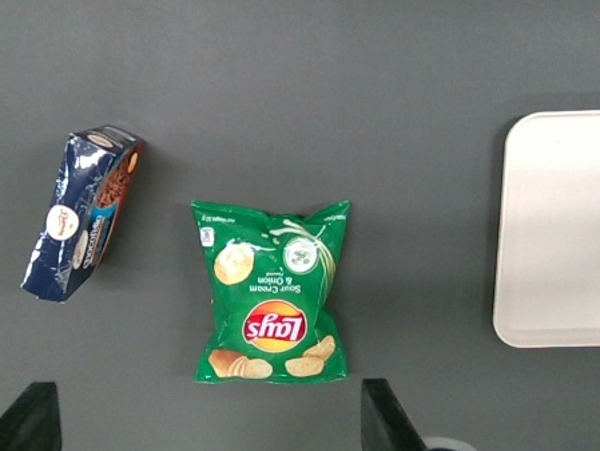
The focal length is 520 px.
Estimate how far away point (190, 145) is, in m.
0.544
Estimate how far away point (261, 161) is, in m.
0.547
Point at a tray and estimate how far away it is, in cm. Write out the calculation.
Location: (583, 228)
Edges: (580, 111), (580, 345)
Apparent span = 345 - 111 = 234 px
Physical span ≈ 26.1 cm
Depth = focal length × physical span / apparent span = 520 × 26.1 / 234 = 58.0 cm
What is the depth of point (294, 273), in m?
0.512
